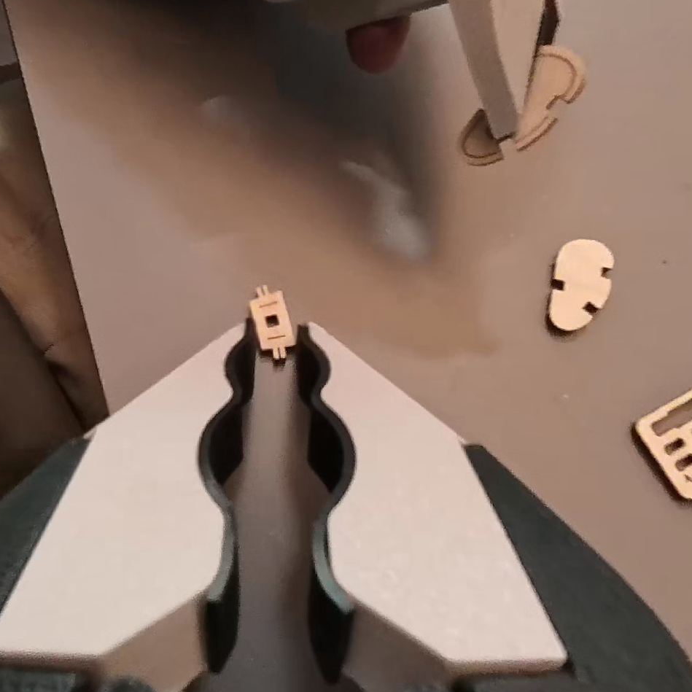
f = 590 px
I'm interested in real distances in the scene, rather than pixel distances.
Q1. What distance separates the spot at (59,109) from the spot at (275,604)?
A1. 15.3 centimeters

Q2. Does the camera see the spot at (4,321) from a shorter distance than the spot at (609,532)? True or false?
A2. False

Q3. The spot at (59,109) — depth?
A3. 17.1 centimeters

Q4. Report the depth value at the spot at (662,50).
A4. 20.4 centimeters

